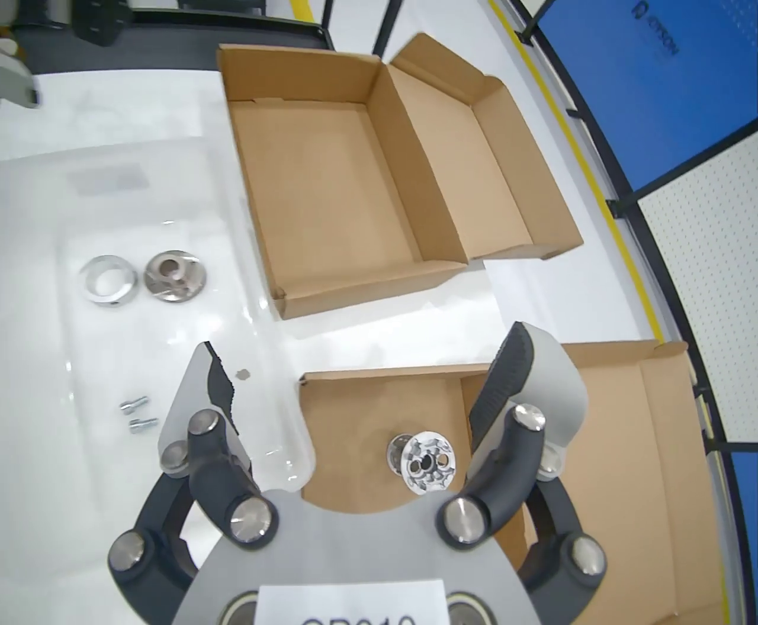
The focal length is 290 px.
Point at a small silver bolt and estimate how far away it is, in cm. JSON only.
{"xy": [132, 404], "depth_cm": 25.4}
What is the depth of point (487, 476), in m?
0.065
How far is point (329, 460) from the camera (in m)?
0.289
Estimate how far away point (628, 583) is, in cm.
25.8
